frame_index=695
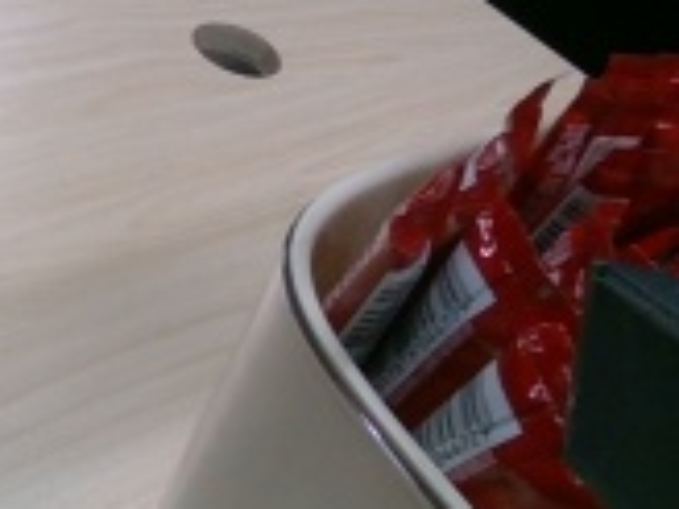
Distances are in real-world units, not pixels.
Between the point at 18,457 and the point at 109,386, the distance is 42 mm.
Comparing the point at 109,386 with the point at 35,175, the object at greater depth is the point at 35,175.
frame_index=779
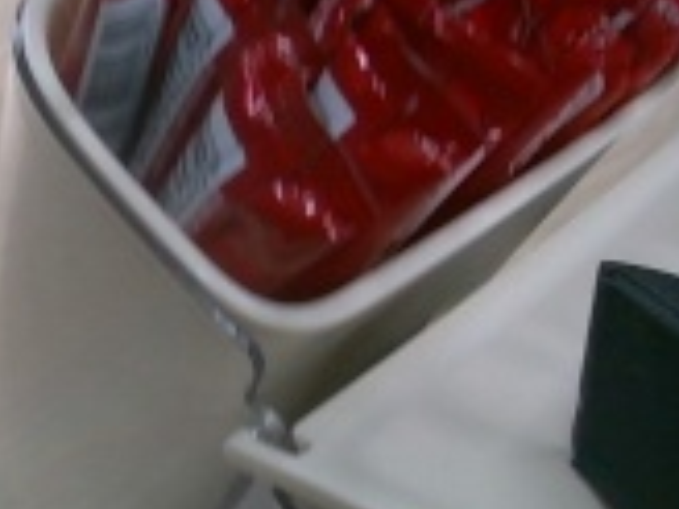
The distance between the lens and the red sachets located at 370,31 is 124 mm.
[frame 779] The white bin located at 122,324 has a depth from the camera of 123 mm.
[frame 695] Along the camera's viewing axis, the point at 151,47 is 440 mm out.
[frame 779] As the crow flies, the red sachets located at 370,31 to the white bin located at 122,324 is 52 mm.
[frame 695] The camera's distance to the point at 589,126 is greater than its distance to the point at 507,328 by 61 mm.
